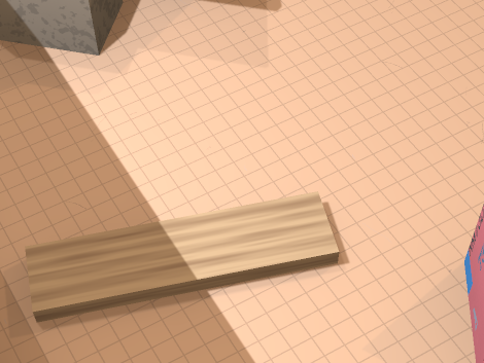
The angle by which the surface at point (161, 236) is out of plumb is 90°.
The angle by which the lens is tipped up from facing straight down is 39°.
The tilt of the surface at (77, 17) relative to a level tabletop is 90°.
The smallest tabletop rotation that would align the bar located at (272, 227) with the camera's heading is 78°.
